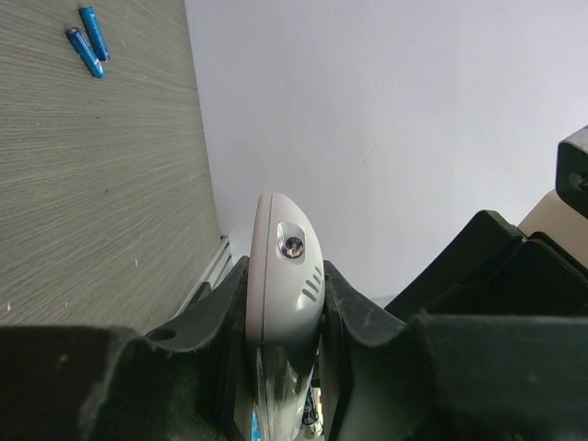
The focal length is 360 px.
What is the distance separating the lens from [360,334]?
0.234 ft

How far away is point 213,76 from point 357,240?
438 mm

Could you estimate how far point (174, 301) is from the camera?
0.457 meters

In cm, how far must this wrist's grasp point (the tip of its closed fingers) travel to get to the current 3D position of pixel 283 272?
5.7

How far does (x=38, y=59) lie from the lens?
0.250 m

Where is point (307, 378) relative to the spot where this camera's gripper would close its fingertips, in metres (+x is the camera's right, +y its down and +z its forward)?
(0.007, 0.026, -0.047)

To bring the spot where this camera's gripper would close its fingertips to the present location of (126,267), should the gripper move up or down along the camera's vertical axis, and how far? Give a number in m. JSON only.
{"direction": "down", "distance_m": 0.025}

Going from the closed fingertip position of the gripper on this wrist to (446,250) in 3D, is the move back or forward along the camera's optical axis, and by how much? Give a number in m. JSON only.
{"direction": "forward", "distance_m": 0.035}

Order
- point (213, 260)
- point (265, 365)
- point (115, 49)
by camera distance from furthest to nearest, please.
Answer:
1. point (213, 260)
2. point (115, 49)
3. point (265, 365)

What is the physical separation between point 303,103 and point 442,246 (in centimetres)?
42.3

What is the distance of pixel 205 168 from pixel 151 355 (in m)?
0.647

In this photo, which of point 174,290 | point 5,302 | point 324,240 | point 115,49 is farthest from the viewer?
point 324,240

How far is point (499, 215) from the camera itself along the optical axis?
178mm

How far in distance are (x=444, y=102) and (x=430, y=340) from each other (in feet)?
2.494

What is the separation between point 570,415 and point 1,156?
27.4 cm

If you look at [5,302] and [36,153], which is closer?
[5,302]

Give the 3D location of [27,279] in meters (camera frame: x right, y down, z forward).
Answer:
(-0.167, 0.036, 0.223)

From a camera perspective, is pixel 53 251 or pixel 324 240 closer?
pixel 53 251

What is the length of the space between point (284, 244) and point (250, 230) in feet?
2.231

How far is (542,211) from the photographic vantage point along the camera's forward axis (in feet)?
0.566

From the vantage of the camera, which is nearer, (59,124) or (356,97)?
(59,124)

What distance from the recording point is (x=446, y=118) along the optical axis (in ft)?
2.318

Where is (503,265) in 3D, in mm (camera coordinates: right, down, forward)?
(99, 21, 170)

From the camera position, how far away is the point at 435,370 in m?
0.033

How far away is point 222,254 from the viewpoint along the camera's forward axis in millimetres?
725

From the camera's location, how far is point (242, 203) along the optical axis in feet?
2.468

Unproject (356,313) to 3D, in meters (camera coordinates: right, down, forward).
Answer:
(0.015, 0.022, 0.088)
